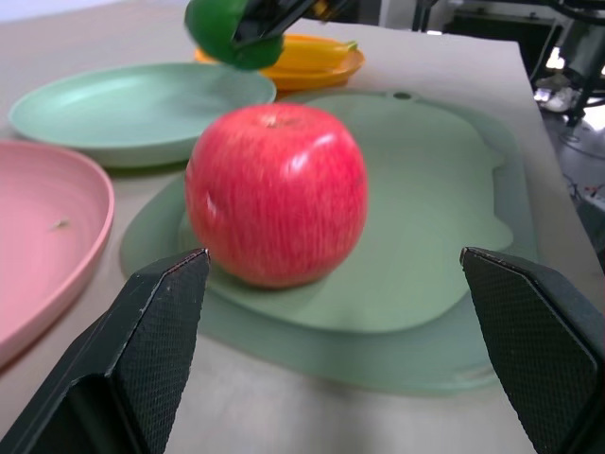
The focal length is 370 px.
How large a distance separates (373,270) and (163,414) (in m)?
0.122

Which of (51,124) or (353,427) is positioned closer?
(353,427)

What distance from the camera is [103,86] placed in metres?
0.340

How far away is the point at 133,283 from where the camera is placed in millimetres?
75

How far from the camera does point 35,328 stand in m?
0.131

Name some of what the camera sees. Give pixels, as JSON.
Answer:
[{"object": "curved yellow toy banana", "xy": [316, 46]}]

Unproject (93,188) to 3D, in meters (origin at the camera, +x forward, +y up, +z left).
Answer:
(0.200, 0.022, 0.114)

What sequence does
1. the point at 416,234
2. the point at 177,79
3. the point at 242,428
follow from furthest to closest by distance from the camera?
the point at 177,79 > the point at 416,234 > the point at 242,428

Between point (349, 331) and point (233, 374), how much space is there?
0.156 feet

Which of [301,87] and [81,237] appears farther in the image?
[301,87]

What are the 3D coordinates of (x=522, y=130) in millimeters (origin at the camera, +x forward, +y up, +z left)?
(322, 87, -193)

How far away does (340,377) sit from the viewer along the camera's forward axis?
135 mm

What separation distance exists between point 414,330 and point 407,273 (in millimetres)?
31

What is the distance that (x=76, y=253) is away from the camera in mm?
174

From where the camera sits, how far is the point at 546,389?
2.63 inches

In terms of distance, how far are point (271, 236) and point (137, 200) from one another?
121 mm

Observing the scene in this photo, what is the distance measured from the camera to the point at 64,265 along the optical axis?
16.9 centimetres

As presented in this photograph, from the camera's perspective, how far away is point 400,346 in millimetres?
144
